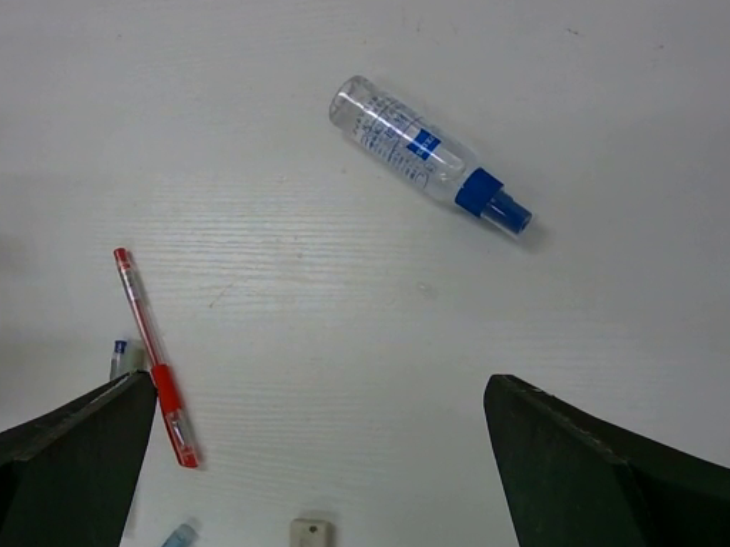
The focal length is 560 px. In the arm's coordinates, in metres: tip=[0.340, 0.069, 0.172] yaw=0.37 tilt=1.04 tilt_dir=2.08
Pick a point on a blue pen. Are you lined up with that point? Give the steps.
Blue pen: pixel (180, 540)
Where the gripper would land, going straight down: (395, 394)
Offset right in the picture ~ -0.127 m
Offset up in the picture ~ -0.083 m
Picture right, in the arm's axes = (cos(yaw), sin(yaw)) = (cos(0.37), sin(0.37)) = (0.932, 0.362)
Picture up, in the arm's axes = (-sin(yaw), cos(yaw)) = (-0.362, 0.932)
Move = offset right * picture right + offset up * picture up = -0.127 * (0.932, 0.362) + (-0.083) * (-0.362, 0.932) = (-0.088, -0.123) m
New position = tip + move = (0.340, 0.069) + (-0.088, -0.123) = (0.252, -0.054) m
Length of the move = sqrt((-0.088)**2 + (-0.123)**2) = 0.151 m
Lined up (within 0.02 m)? 0.151 >= 0.02, so no
